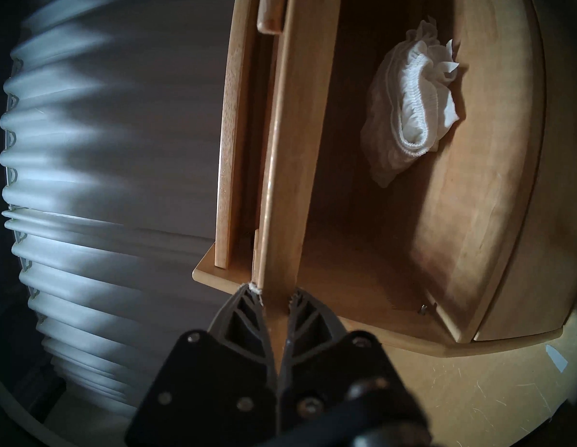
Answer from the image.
(1) Which is closest to the camera between pixel (488, 224) and pixel (122, 279)?
Solution: Pixel (488, 224)
(2) Which has more distance from the camera: pixel (159, 252) or pixel (216, 36)?
Solution: Pixel (159, 252)
(3) In this image, which is closer: pixel (511, 252) or pixel (70, 313)?
Solution: Pixel (511, 252)
(4) How far from the camera would you say pixel (416, 386) is? Round it.
Solution: 42 cm
(5) how far pixel (488, 224) from pixel (122, 279)
Round it.
Solution: 138 cm
